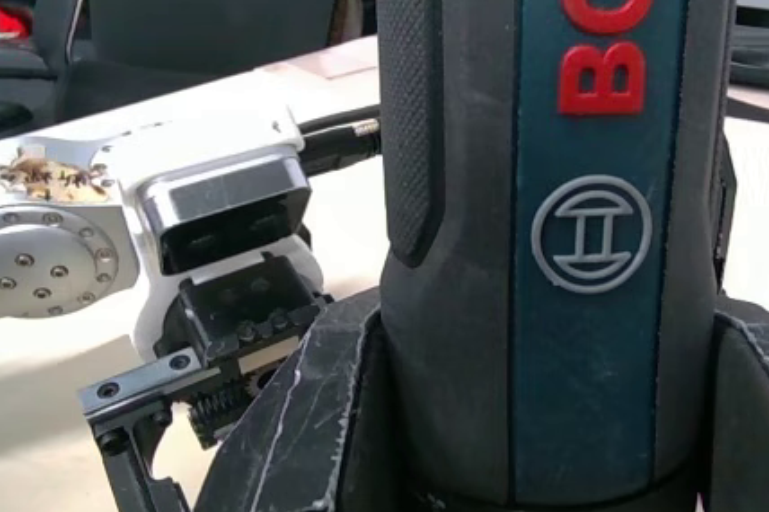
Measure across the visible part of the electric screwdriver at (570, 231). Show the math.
Actual size ≈ 3.3 cm
Edges: (388, 231), (714, 231)
Apparent size = 714 − 388 = 326 px
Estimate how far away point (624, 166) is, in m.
0.07
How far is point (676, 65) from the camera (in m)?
0.06
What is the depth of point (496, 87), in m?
0.06
